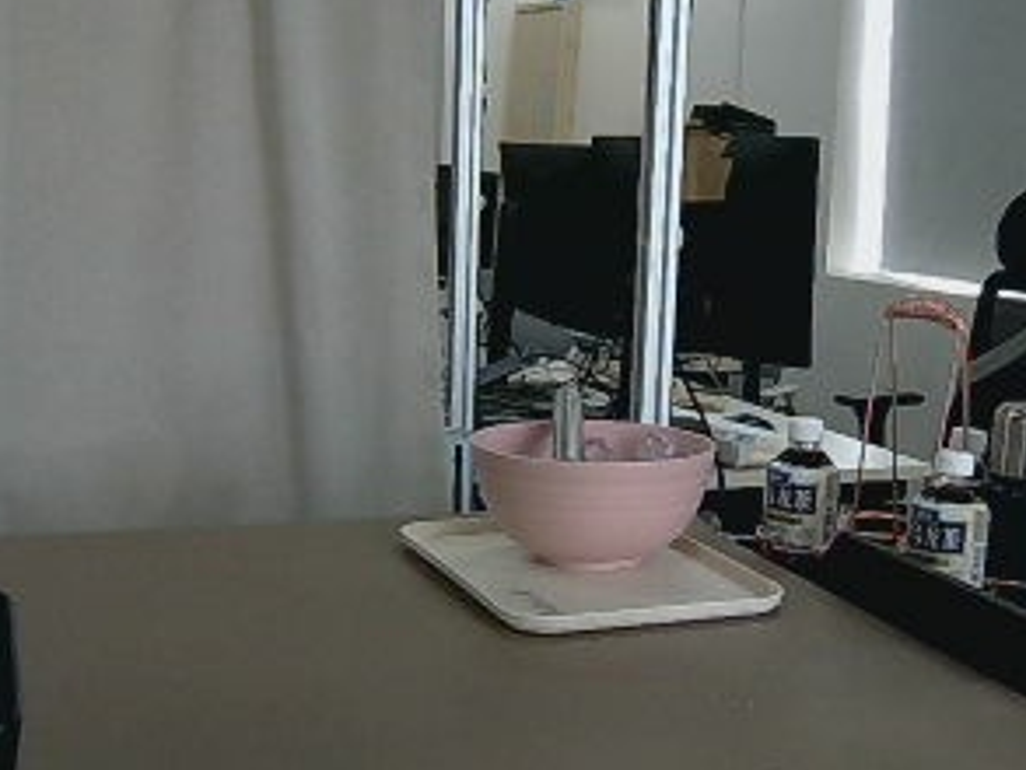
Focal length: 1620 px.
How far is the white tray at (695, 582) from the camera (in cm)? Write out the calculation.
Physical size ≈ 25.6 cm
Edge pixels: (439, 569), (778, 599)
Size in pixels = sqrt((778 - 439)^2 + (599 - 569)^2) = 340 px
Distance = focal length * physical size / size in pixels = 1620 * 25.6 / 340 = 122.0 cm
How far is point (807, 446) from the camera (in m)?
1.370
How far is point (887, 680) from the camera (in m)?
1.055
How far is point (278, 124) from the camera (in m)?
1.890
